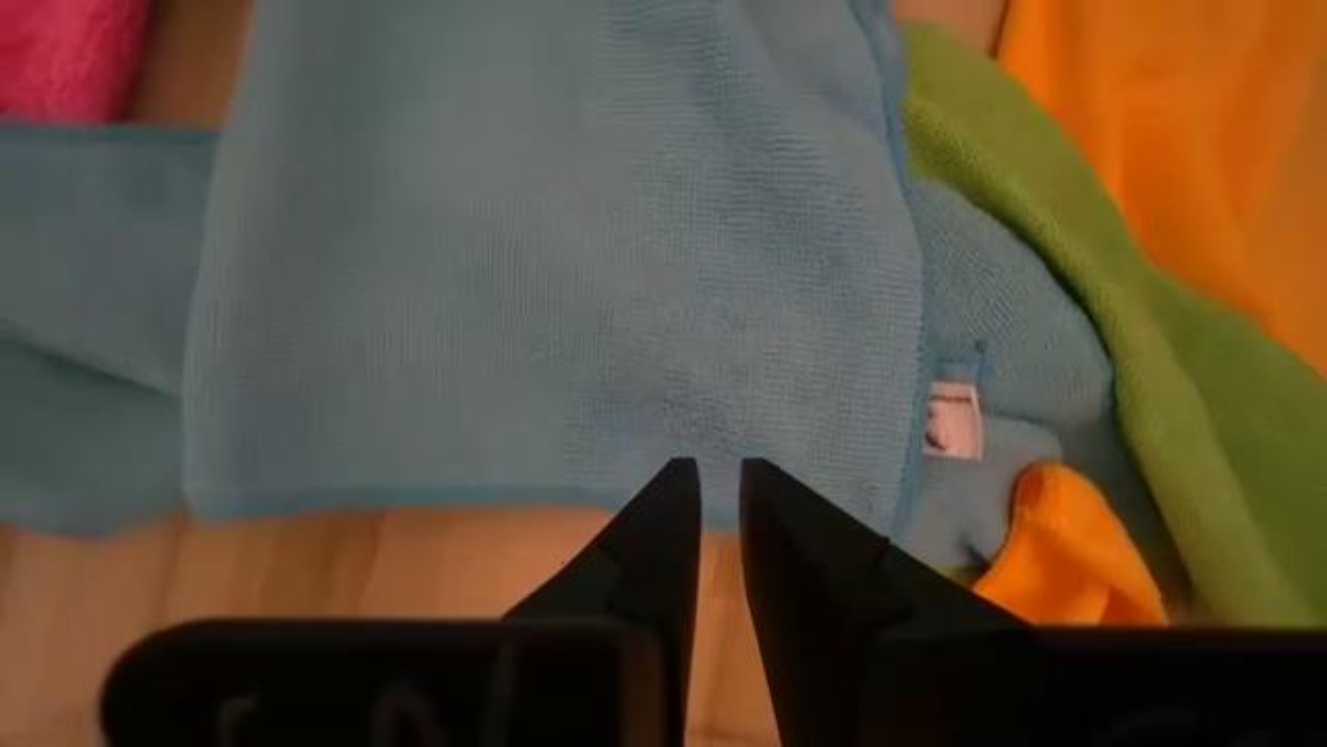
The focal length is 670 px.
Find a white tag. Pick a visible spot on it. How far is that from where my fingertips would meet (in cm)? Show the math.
Where the fingertips would meet: at (730, 497), depth ~ 11.0 cm
White tag: at (950, 443), depth ~ 18.2 cm
Ahead = object depth - fingertip depth = 18.2 - 11.0 = 7.2 cm
Right of the fingertips ~ 6.7 cm
Down from the fingertips ~ -0.2 cm
Total distance = sqrt(ahead**2 + right**2 + down**2) = sqrt(7.2**2 + 6.7**2 + (-0.2)**2) = 9.8 cm
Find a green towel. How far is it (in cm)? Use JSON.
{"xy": [1224, 401], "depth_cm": 25.4}
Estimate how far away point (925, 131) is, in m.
0.20
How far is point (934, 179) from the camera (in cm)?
20.2
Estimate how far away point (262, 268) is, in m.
0.16
